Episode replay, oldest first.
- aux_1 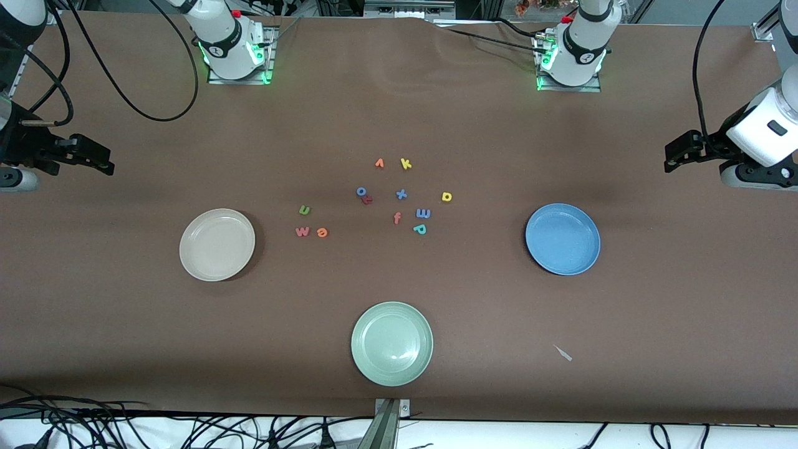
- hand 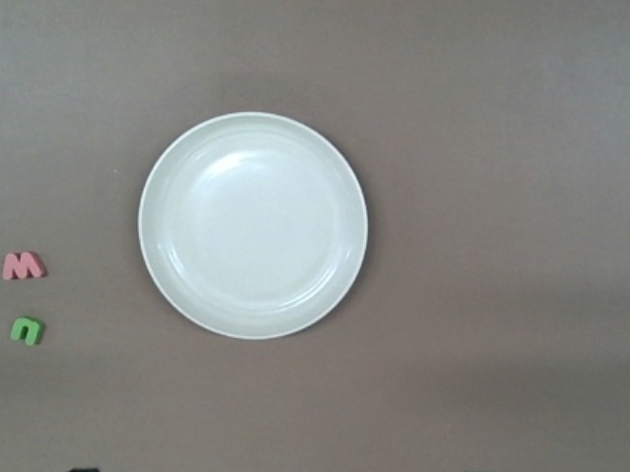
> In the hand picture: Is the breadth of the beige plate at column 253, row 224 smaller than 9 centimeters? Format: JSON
{"value": false}
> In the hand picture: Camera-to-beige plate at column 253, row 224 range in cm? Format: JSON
{"value_cm": 55.0}
